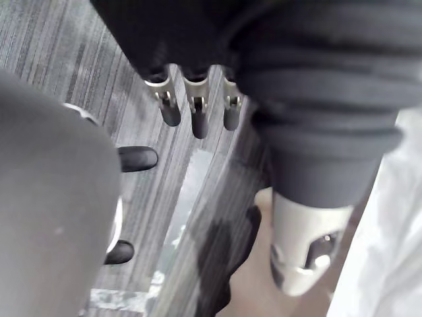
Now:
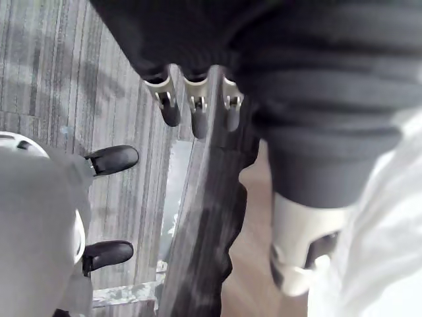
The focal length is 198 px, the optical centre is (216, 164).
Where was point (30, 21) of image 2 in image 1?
[80, 19]
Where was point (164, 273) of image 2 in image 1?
[159, 286]
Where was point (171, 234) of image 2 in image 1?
[175, 246]
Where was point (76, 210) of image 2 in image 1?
moved
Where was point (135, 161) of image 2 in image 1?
[154, 163]
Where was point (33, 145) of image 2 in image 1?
moved
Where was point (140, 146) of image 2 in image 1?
[162, 150]
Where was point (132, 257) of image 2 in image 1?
[130, 261]
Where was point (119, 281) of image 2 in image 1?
[112, 283]
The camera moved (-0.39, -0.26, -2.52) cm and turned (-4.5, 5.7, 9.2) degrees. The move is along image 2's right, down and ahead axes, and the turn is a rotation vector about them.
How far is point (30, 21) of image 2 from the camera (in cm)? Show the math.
In image 1: (80, 19)
Lens distortion: too large to triangulate
Depth ≈ 43.6 cm
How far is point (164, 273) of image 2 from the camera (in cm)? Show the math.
In image 1: (159, 286)
Lens distortion: small
Corrected for the turn = (159, 286) rotated by (4.5, -5.7, -9.2) degrees = (159, 277)
Shift in x = 159 - 164 = -5 px, too small to triangulate
Depth ≈ 64.2 cm
